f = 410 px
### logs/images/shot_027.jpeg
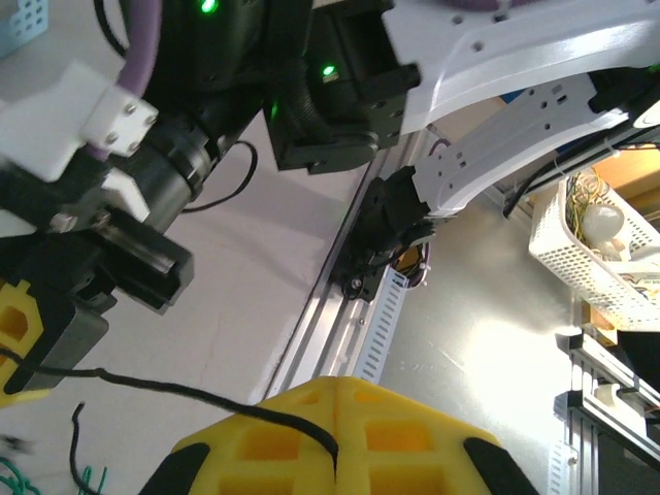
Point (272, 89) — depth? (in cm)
About 19.6 cm
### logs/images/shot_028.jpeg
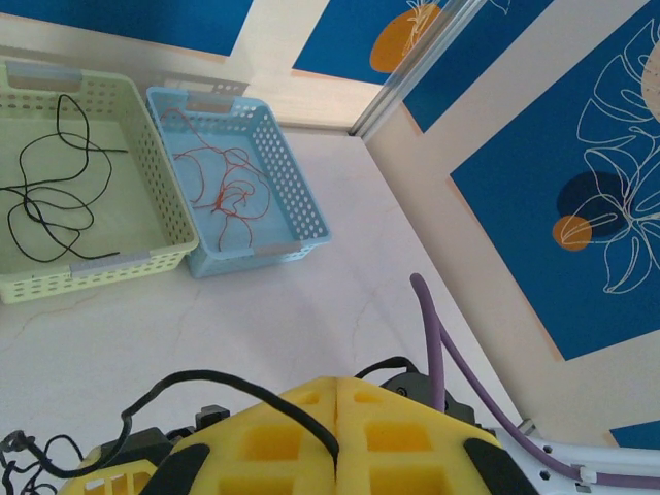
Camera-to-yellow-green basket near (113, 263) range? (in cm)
About 43.3 cm
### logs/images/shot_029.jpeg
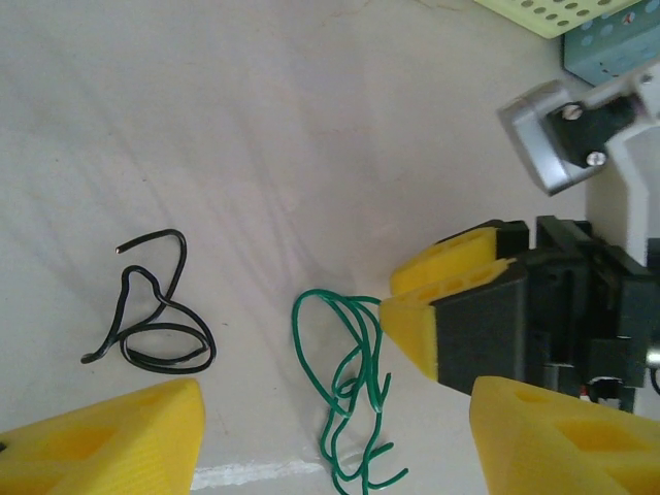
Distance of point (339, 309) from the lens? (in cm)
About 23.2 cm
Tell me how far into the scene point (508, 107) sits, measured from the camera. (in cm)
About 15.4 cm
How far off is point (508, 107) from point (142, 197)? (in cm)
About 16.3 cm
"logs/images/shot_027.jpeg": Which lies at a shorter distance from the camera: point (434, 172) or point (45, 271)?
Point (45, 271)
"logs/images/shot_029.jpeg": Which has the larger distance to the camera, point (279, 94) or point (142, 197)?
Point (279, 94)
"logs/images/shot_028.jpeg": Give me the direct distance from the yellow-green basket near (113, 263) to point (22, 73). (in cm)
About 28.7 cm
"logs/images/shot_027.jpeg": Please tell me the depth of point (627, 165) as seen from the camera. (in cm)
About 89.6 cm
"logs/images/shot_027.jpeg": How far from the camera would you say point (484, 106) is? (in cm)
About 71.9 cm
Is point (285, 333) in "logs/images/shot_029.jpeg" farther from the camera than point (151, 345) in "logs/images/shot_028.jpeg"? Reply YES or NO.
NO
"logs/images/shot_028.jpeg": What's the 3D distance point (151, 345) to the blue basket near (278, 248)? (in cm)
About 20.3 cm
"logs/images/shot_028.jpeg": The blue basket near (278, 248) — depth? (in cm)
About 56.5 cm
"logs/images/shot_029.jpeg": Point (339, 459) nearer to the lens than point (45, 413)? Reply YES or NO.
NO
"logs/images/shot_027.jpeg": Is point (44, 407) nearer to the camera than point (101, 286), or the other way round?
Point (101, 286)
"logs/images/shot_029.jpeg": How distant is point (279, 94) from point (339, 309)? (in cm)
About 12.6 cm
